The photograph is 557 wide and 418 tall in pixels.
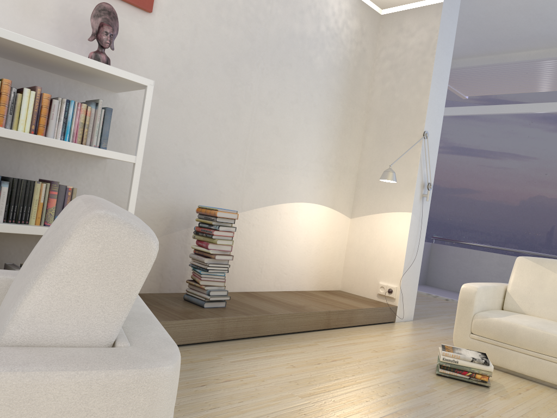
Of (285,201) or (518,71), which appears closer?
(285,201)

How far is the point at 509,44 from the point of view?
6.47 meters

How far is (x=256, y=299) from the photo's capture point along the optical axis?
3931 mm

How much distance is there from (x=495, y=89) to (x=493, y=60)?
1336mm

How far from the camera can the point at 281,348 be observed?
126 inches

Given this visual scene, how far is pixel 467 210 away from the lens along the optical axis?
10889 millimetres

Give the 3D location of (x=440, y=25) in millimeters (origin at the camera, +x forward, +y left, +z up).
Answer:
(4742, -1591, 1800)

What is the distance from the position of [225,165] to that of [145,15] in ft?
4.10

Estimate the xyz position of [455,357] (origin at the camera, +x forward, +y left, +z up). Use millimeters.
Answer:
(3099, -1138, -952)

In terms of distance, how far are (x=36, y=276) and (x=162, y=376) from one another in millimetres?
308

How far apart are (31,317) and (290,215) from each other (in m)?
3.68

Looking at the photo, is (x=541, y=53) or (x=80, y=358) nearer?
(x=80, y=358)

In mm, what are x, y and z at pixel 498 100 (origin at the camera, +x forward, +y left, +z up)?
(11297, -5153, 2529)

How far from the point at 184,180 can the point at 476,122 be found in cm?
910

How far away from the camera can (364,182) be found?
16.9 feet

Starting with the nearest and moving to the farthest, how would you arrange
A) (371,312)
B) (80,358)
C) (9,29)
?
(80,358), (9,29), (371,312)

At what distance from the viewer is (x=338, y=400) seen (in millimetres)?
2433

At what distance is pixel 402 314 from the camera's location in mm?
4793

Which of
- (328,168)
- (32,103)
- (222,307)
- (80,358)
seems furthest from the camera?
(328,168)

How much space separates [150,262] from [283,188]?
346cm

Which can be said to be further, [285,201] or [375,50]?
[375,50]

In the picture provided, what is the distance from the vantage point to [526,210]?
10800 mm

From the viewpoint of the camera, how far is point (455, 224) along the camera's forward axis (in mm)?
10905
